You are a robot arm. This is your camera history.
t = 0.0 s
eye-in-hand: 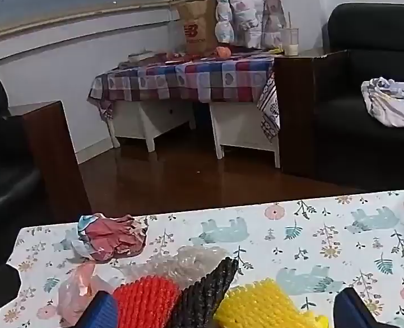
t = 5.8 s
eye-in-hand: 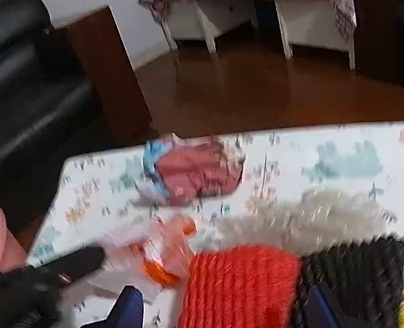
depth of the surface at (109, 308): 0.7 feet
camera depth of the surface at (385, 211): 0.7 feet
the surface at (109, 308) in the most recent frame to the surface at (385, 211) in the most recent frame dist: 0.7 feet
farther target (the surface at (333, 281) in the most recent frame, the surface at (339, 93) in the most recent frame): The surface at (339, 93) in the most recent frame
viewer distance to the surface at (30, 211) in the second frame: 3.7 feet
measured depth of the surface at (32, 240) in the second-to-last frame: 1.4 feet
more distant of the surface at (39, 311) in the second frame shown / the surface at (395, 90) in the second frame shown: The surface at (395, 90) in the second frame shown
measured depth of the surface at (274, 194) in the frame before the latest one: 4.7 feet
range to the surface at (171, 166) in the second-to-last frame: 6.2 feet
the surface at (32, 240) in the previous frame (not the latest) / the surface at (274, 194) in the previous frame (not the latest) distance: 3.7 feet
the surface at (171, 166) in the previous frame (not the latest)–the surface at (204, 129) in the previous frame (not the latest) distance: 1.9 feet
